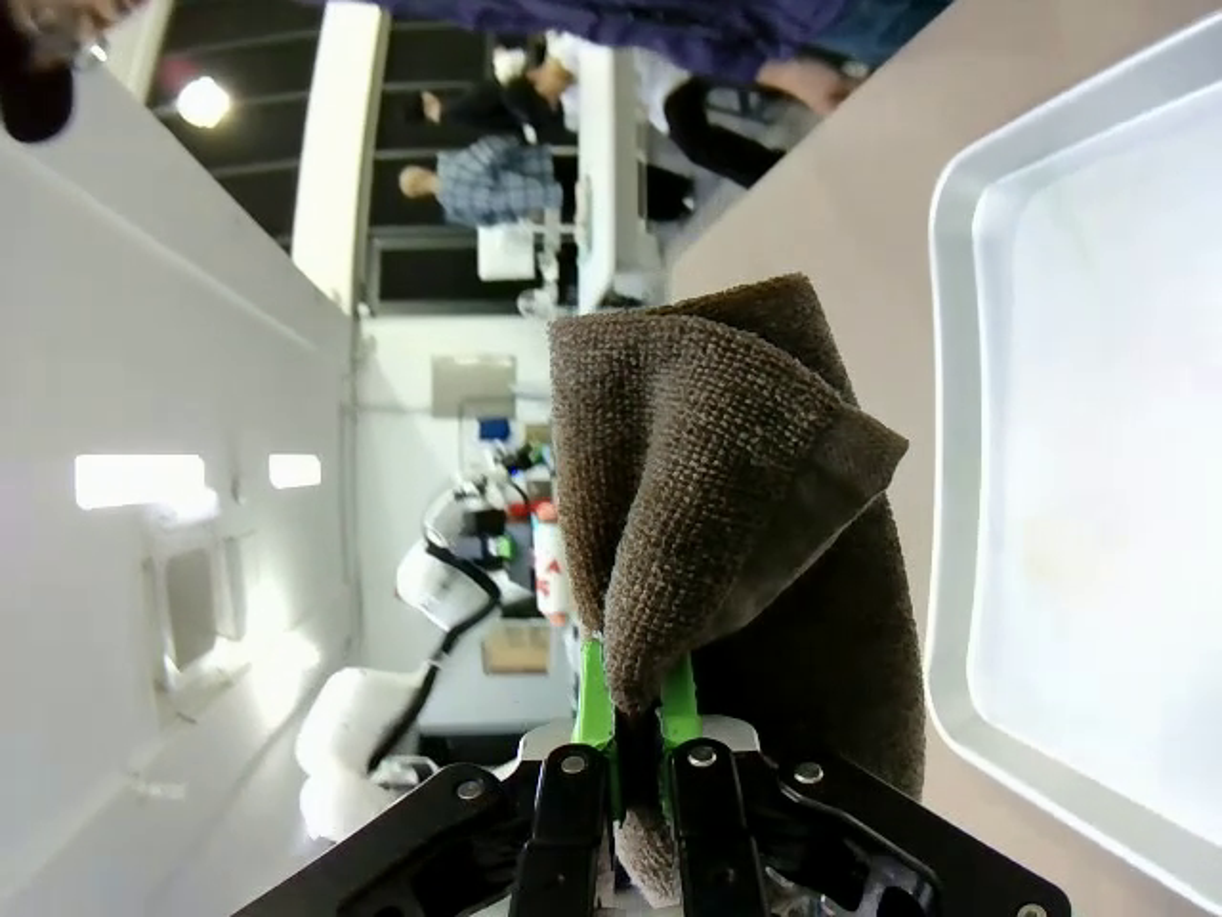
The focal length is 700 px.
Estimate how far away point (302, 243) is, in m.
4.99
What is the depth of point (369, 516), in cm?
565.9
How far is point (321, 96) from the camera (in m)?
4.87
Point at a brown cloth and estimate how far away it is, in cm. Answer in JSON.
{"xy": [728, 467], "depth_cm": 11.6}
